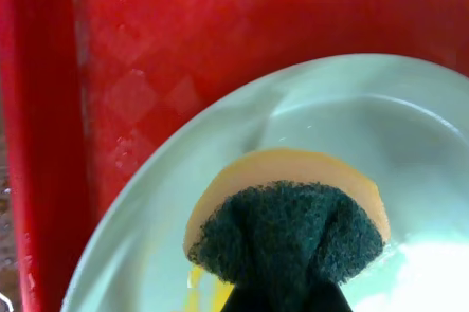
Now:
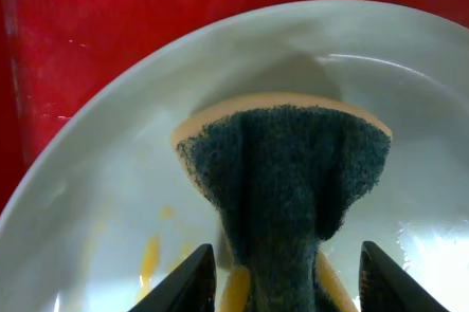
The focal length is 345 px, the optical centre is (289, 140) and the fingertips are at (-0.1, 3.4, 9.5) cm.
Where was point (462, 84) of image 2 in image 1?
[457, 118]
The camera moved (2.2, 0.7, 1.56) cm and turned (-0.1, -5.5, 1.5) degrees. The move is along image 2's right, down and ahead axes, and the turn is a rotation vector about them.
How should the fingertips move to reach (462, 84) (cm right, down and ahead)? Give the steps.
Match in image 1: (457, 118)
Lens distortion: small
Without the rotation = (457, 118) rotated by (0.1, 5.5, -1.5) degrees = (499, 111)
Shift in x = 499 - 462 = 37 px
Pixels from centre = 499 - 289 = 210 px
Depth = (focal length * move right - pixels from centre * move ahead) / shift = (345 * 2.2 - 210 * 1.56) / 37 = (759 - 327.6) / 37 = 431.4 / 37 = 11.7 cm
Right of the camera = (x - centre x) * depth / focal length = (462 - 289) * 11.7 / 345 = 5.9 cm
Down from the camera = (y - centre y) * depth / focal length = (84 - 140) * 11.7 / 345 = -1.9 cm
Offset = (right, down, depth) - fingertips = (5.9, -1.9, 11.7) - (-0.1, 3.4, 9.5) = (6.0, -5.3, 2.2) cm
Between the fingers? no
